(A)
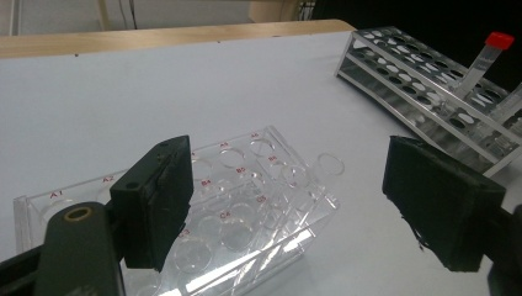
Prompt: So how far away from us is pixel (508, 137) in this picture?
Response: 28.4cm.

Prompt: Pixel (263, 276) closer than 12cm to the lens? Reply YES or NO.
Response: NO.

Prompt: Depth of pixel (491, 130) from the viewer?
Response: 28.5cm.

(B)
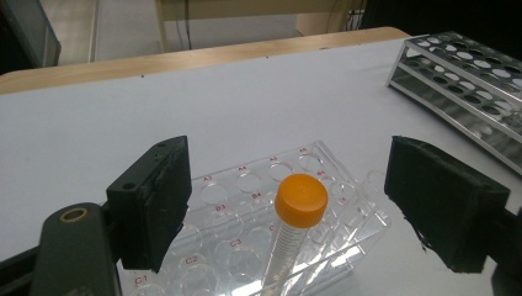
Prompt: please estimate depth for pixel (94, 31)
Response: 201.5cm.

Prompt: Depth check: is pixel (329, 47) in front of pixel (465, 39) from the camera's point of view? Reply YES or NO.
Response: NO.

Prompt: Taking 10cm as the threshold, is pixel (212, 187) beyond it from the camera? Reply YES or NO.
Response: YES.

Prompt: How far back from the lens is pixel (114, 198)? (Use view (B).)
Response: 6.3cm.

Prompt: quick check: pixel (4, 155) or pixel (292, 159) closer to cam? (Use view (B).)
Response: Pixel (292, 159).

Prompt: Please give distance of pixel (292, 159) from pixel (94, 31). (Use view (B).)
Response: 240.0cm.

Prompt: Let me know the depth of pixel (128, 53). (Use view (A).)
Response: 36.1cm.

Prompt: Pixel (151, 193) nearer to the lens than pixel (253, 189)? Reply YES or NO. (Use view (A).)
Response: YES.

